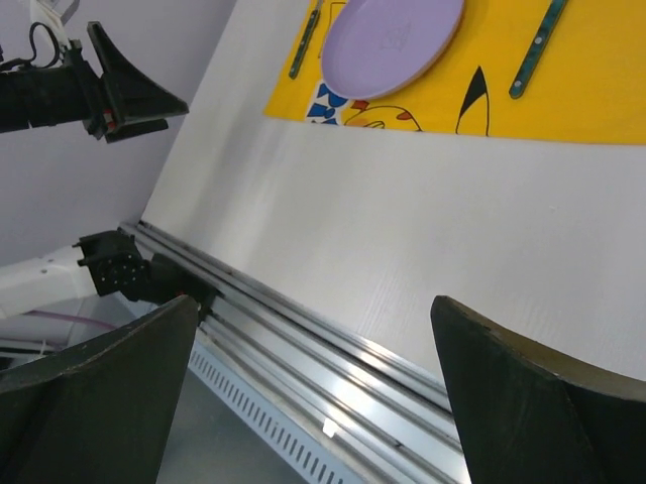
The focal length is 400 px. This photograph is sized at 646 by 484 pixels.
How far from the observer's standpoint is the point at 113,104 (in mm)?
419

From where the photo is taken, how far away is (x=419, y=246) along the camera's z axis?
40.3 cm

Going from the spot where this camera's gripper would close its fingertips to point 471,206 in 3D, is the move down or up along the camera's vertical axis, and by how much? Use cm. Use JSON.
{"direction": "up", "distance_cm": 5.8}

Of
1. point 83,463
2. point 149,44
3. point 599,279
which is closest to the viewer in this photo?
point 83,463

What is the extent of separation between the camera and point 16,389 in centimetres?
6.2

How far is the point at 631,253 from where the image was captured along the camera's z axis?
0.965ft

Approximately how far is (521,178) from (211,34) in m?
0.780

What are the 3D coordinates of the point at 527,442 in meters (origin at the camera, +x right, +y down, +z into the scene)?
(0.043, 0.041, 0.082)

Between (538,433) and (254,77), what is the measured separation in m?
0.710

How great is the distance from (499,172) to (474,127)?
0.195 feet

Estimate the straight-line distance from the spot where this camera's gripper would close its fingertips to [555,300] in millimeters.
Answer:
255

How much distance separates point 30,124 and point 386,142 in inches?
14.99

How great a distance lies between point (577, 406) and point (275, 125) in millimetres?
596

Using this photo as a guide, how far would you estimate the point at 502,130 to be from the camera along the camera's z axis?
38.3cm

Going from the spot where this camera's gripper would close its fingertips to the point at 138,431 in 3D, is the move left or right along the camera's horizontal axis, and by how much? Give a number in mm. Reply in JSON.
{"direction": "left", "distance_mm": 44}

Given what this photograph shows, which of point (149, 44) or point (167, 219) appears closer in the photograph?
point (167, 219)

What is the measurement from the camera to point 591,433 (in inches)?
2.47

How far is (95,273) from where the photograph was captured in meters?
0.513

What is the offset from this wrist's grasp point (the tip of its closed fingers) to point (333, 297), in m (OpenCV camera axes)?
(0.016, 0.039, 0.301)

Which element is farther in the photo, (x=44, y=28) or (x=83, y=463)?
(x=44, y=28)

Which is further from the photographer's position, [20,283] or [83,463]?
[20,283]

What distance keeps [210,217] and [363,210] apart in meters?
0.297

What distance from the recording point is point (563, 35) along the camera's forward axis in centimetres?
37.1

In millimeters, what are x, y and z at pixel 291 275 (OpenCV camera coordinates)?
(-40, 38, 500)

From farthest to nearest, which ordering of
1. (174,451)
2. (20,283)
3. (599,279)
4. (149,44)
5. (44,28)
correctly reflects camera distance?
(149,44), (174,451), (20,283), (44,28), (599,279)

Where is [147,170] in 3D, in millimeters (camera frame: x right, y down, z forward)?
(-383, -163, 860)

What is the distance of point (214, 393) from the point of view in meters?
0.521
